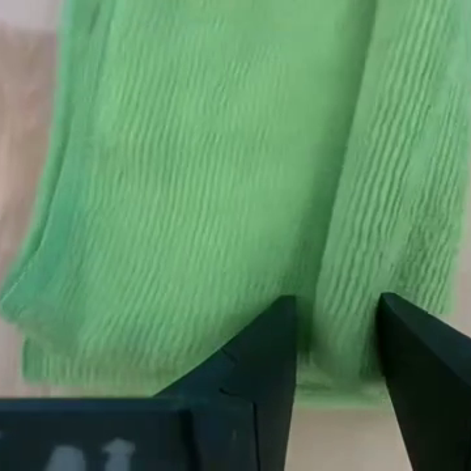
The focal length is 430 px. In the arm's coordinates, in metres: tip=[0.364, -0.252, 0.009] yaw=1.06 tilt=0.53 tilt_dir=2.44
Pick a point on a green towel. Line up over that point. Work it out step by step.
Green towel: pixel (255, 177)
Where the gripper would land: (334, 313)
Error right in the image ≈ -0.021 m
Error up in the image ≈ 0.038 m
Image right, in the arm's axes = (cos(yaw), sin(yaw)) = (cos(1.06), sin(1.06)) = (0.489, 0.872)
Image up, in the arm's axes = (-sin(yaw), cos(yaw)) = (-0.872, 0.489)
Move = error right × image right + error up × image up = -0.021 × (0.489, 0.872) + 0.038 × (-0.872, 0.489) = (-0.043, 0.000) m
Target = tip + move = (0.364, -0.252) + (-0.043, 0.000) = (0.321, -0.252) m
Distance to move = √((-0.043)² + 0.000²) = 0.043 m
Lined up to begin with (within 0.02 m)? 0.043 ≥ 0.02, so no
